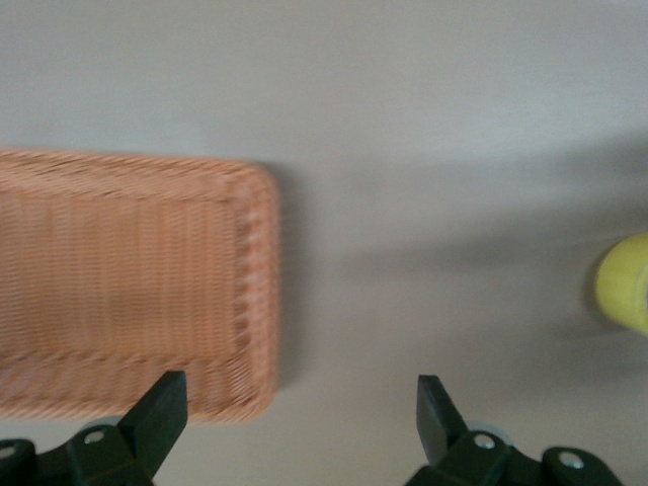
> What's the camera depth reading for the surface at (x=429, y=118), in mm?
393 mm
> Say the depth of the tape at (x=628, y=284). Give it in mm.
387 mm
> How much distance separates the camera from the surface at (x=150, y=226), in mm?
393 mm
> Tell me the distance between the camera and the surface at (x=430, y=413). Give it in mm.
128 mm
> The surface at (x=150, y=163) vs the surface at (x=559, y=32), which is nearer the lens?
the surface at (x=150, y=163)
